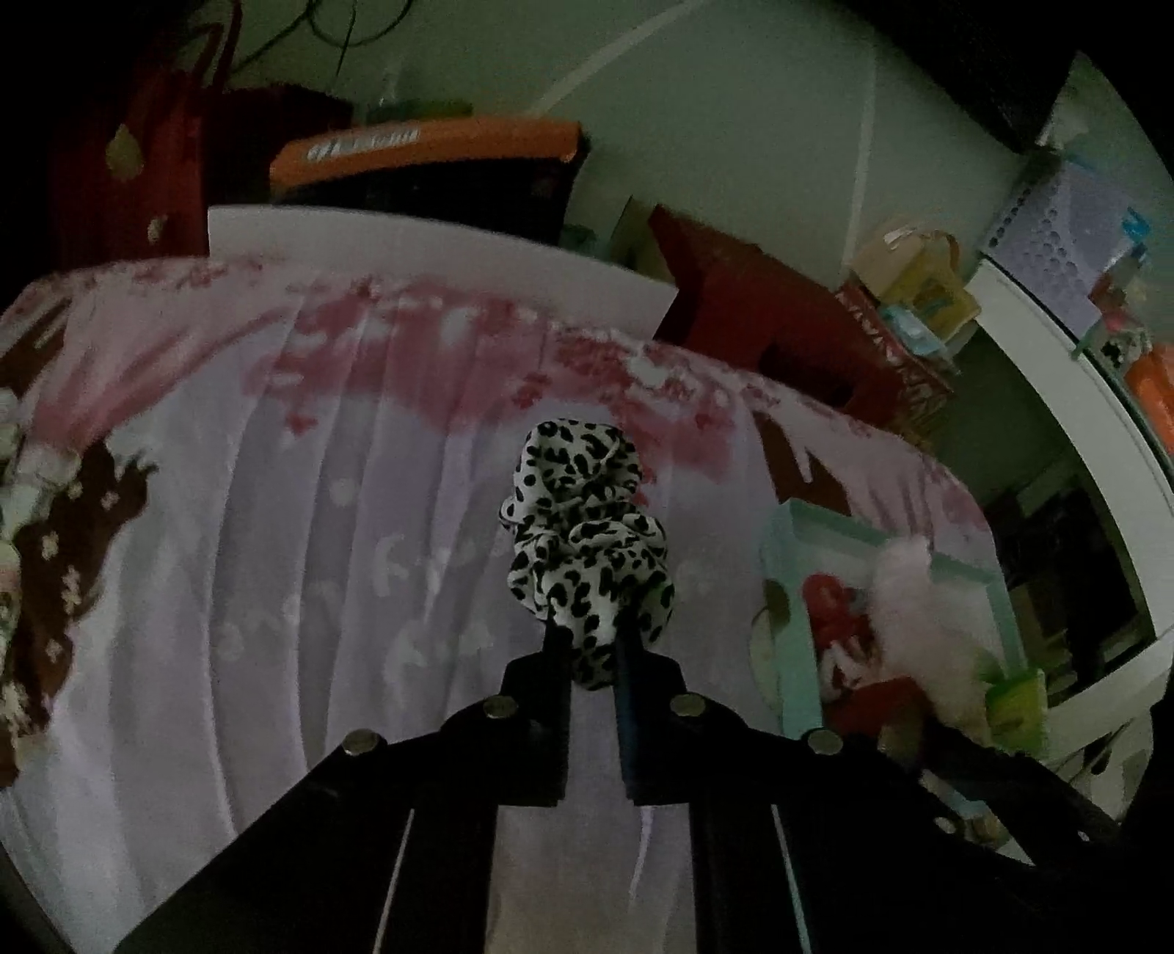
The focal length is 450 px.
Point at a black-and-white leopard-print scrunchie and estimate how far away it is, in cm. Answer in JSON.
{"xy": [588, 558], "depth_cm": 12.7}
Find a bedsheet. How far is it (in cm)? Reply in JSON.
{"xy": [312, 439], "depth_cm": 18.0}
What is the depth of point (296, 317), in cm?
21.8
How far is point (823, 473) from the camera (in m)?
0.315
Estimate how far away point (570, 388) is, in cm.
26.3
